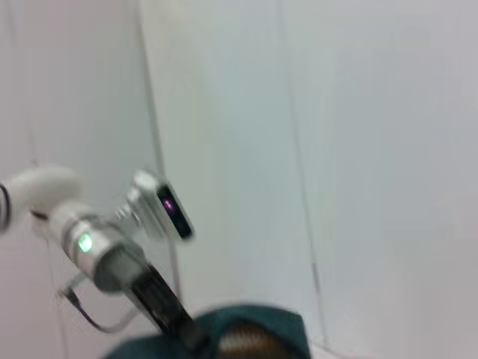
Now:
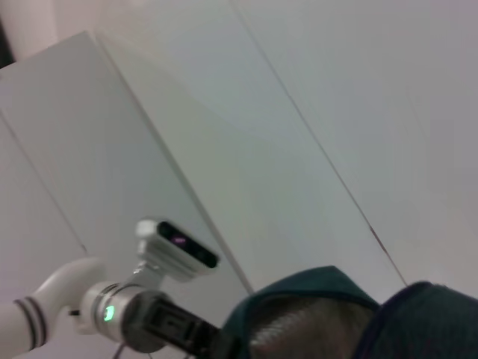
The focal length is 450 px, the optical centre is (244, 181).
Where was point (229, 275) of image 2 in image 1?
[161, 250]
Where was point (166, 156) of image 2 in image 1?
[151, 118]
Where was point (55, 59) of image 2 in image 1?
out of view
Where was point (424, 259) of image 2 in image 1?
[346, 308]
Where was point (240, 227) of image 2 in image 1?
[193, 212]
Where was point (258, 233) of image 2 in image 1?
[207, 224]
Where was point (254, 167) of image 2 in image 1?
[233, 165]
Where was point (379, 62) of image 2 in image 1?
[386, 132]
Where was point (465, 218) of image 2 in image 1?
[396, 288]
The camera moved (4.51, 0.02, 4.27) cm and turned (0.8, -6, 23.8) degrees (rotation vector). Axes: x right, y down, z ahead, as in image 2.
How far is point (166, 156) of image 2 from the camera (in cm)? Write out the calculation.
Match in image 1: (151, 118)
Lens distortion: small
With the camera's turn undone = (151, 118) rotated by (-0.8, 6, -23.8) degrees = (182, 158)
Parallax in x = 182 - 166 = 16 px
Pixels from centre = 182 - 244 = -62 px
Depth = (focal length · move right - pixels from centre · move ahead) / parallax = (450 · 4.51 - (-62) · 4.27) / 16 = (2029.5 - (-264.74)) / 16 = 2294.24 / 16 = 143.4 cm
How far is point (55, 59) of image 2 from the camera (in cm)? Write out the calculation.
Match in image 1: out of view, so can't triangulate
Depth ≈ 138.1 cm
